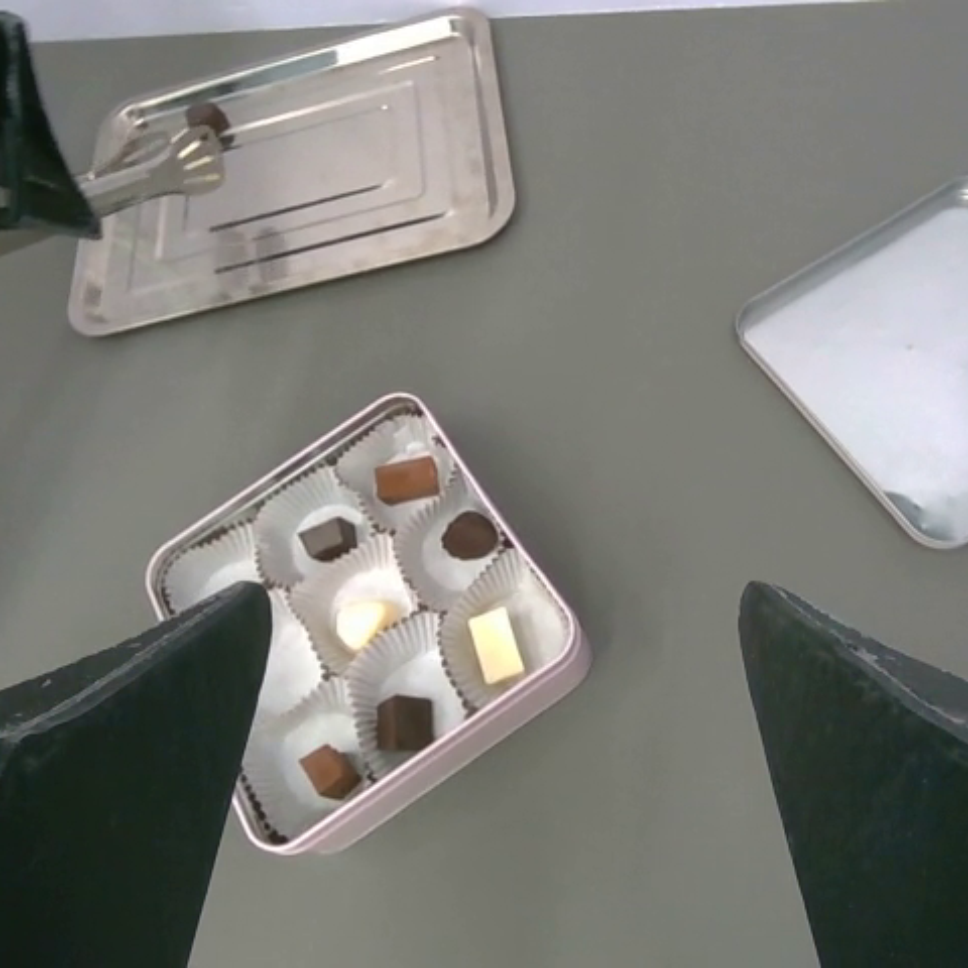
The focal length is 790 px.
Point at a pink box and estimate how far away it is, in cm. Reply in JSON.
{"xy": [529, 692], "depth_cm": 37.2}
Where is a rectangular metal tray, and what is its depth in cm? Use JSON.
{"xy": [384, 180], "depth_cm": 59.5}
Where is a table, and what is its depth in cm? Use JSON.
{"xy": [686, 164], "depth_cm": 54.1}
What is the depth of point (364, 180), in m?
0.599
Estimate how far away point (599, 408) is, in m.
0.477
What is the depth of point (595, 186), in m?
0.549
